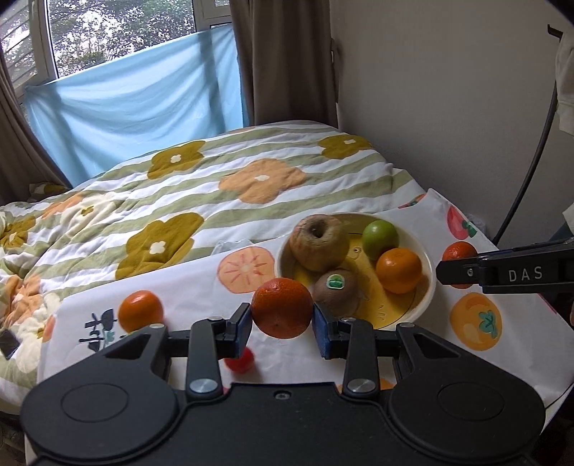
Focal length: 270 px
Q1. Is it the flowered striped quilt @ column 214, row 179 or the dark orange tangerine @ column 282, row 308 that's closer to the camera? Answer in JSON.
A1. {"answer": "dark orange tangerine"}

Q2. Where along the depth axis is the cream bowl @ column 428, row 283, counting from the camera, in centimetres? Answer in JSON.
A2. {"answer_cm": 29.1}

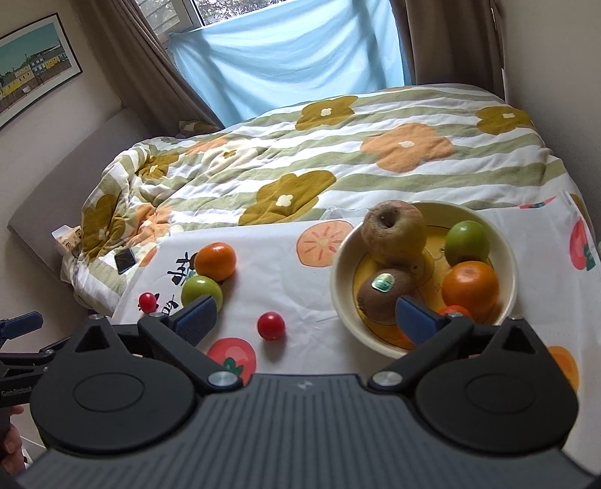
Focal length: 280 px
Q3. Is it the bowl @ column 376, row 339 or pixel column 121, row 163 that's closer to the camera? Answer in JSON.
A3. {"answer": "bowl @ column 376, row 339"}

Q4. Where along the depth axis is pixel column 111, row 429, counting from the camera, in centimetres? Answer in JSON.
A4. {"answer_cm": 3.3}

